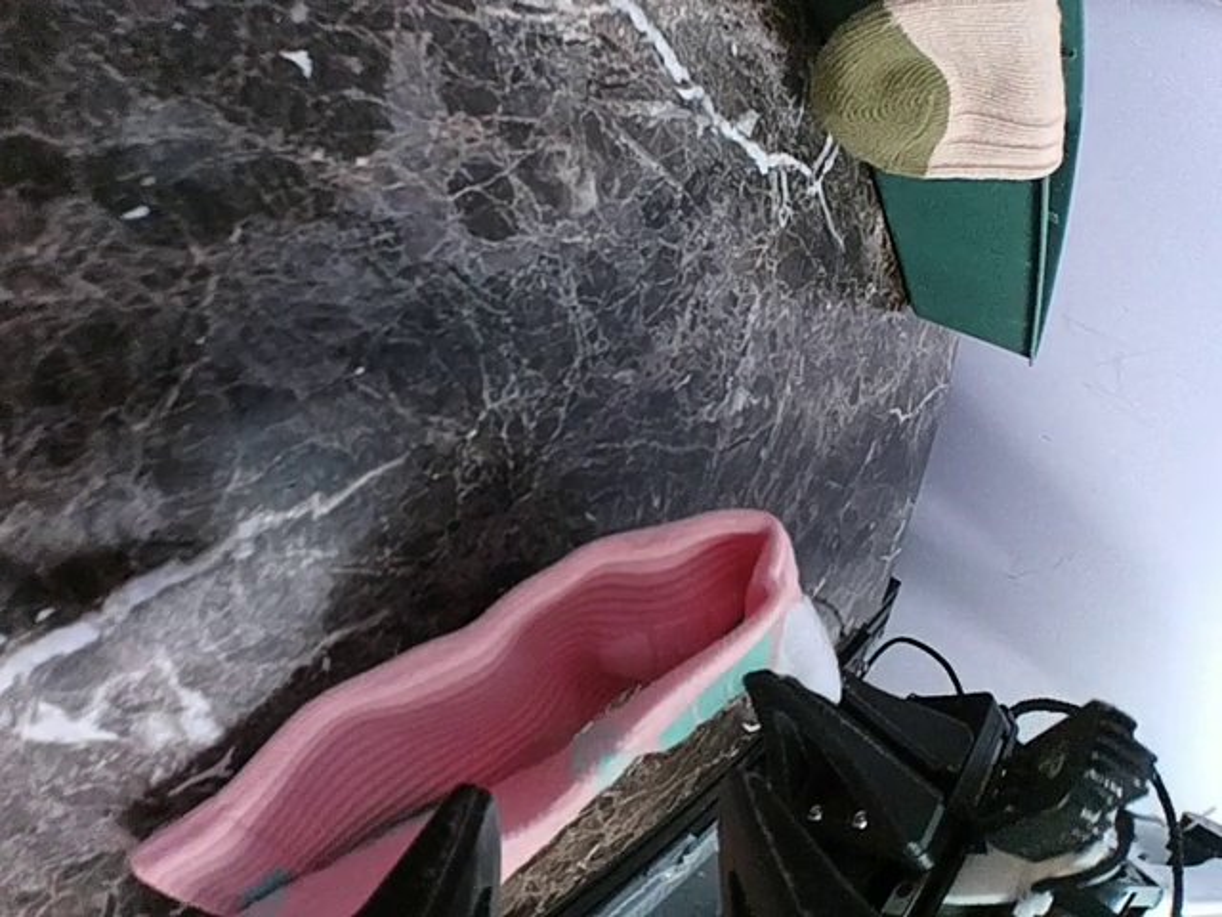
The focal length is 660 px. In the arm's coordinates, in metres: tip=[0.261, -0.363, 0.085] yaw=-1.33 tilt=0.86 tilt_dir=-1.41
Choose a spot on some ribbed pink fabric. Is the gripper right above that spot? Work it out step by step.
Ribbed pink fabric: at (503, 705)
Spot straight below the gripper: (356, 608)
Offset right in the image ≈ 0.020 m
Offset up in the image ≈ -0.030 m
Image right, in the arm's axes = (cos(yaw), sin(yaw)) = (cos(-1.33), sin(-1.33)) = (0.238, -0.971)
Image up, in the arm's axes = (-sin(yaw), cos(yaw)) = (0.971, 0.238)
Move = offset right × image right + offset up × image up = 0.020 × (0.238, -0.971) + (-0.030) × (0.971, 0.238) = (-0.024, -0.027) m
New position = tip + move = (0.261, -0.363) + (-0.024, -0.027) = (0.237, -0.390) m
Length of the move = √((-0.024)² + (-0.027)²) = 0.036 m
Lined up (within 0.02 m)? 0.036 ≥ 0.02, so no
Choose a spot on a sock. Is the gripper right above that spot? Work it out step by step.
Sock: at (927, 86)
Spot straight below the gripper: (356, 608)
Offset right in the image ≈ 0.172 m
Offset up in the image ≈ 0.113 m
Image right, in the arm's axes = (cos(yaw), sin(yaw)) = (cos(-1.33), sin(-1.33)) = (0.238, -0.971)
Image up, in the arm's axes = (-sin(yaw), cos(yaw)) = (0.971, 0.238)
Move = offset right × image right + offset up × image up = 0.172 × (0.238, -0.971) + 0.113 × (0.971, 0.238) = (0.151, -0.140) m
New position = tip + move = (0.261, -0.363) + (0.151, -0.140) = (0.412, -0.503) m
Length of the move = √(0.151² + (-0.140)²) = 0.206 m
Lined up (within 0.02 m)? 0.206 ≥ 0.02, so no
